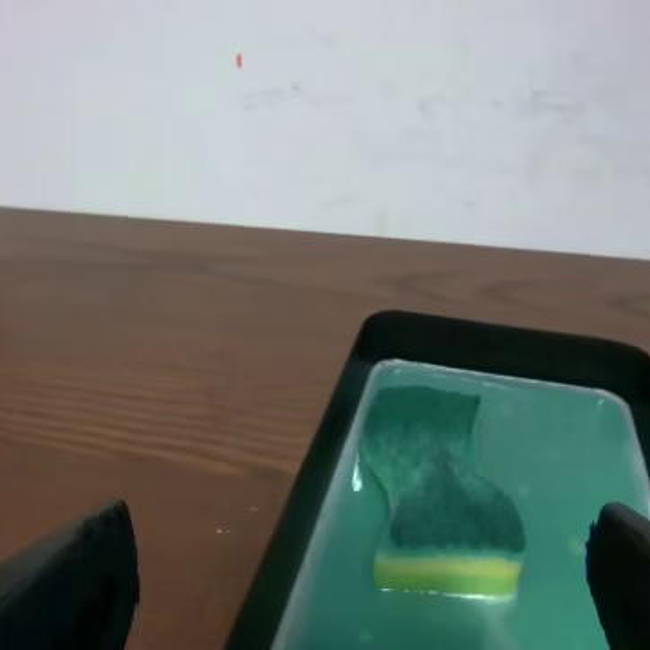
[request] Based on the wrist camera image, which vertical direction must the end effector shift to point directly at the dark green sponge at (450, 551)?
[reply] down
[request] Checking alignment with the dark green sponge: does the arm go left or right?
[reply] right
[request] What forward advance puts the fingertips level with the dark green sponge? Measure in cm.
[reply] 11.2
